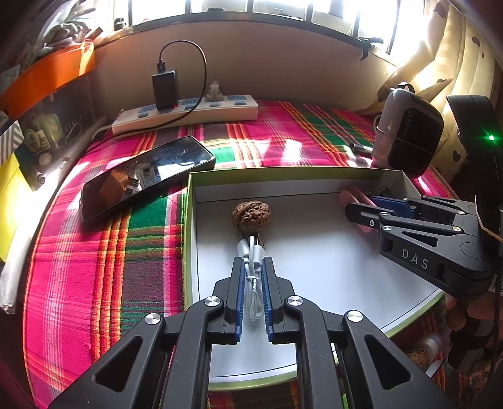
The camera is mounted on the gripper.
Which half of the frame is the better place to drop a tool that must not touch the part of the shallow green-and-white box near 334,264, left or right?
left
Raising the minimum range of a depth filter until one of the phone near 142,176 or the white power strip near 234,107 is dropped, which goes first?
the phone
Counting items across the picture from one side, which side, left or right, should you count from for the walnut near 250,216 to be counted before the phone near 142,176?
right
From the camera's view, which side of the white power strip near 234,107 faces away from the phone near 142,176, left or right, so a sideways reach there won't hit the phone near 142,176?
right
